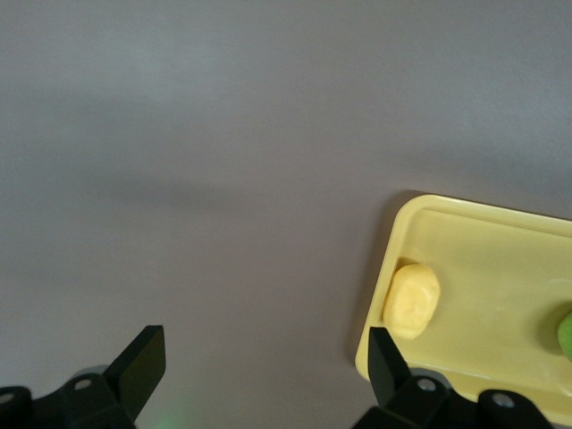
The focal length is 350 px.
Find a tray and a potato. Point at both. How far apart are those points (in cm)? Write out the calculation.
Tray: pixel (501, 261), depth ≈ 40.5 cm
Potato: pixel (412, 298), depth ≈ 39.9 cm
Offset across the image ≈ 11.6 cm
Depth offset = 40.5 - 39.9 = 0.6 cm
Distance = sqrt(offset across the image^2 + depth offset^2) = sqrt(11.6^2 + 0.6^2) = 11.6 cm
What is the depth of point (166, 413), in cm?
53.3
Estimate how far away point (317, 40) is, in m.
0.369
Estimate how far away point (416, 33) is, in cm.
35.8
